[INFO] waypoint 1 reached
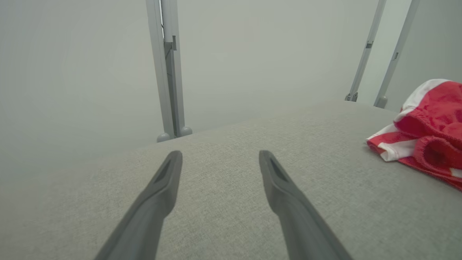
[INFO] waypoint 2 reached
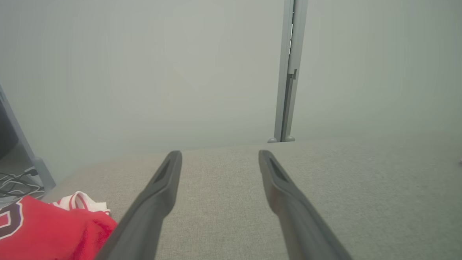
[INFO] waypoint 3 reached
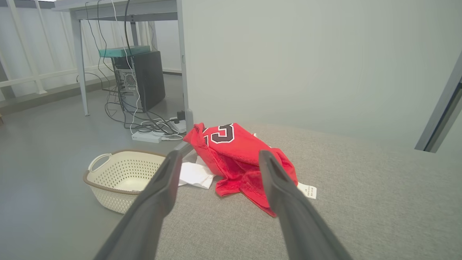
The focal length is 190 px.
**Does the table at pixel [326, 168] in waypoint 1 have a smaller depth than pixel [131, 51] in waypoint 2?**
Yes

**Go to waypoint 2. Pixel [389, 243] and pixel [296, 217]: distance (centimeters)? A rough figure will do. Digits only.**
25

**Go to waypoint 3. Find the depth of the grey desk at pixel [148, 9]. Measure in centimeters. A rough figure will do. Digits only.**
90

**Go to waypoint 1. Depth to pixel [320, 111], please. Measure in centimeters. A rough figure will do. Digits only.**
43

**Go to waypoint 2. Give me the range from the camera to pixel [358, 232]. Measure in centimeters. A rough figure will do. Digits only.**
24

